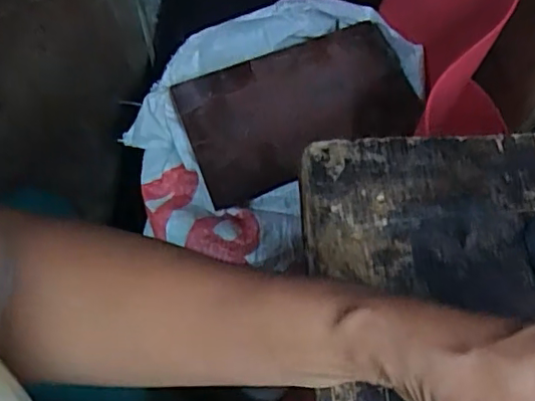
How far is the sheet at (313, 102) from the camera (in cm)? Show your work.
Edges: (193, 150), (401, 65)
True size: about 28.1 cm
Size in the image = sqrt((401 - 193)^2 + (150 - 65)^2) = 225 px
Focal length: about 580 px
Distance = focal length * true size / size in the image = 580 * 28.1 / 225 = 72.4 cm
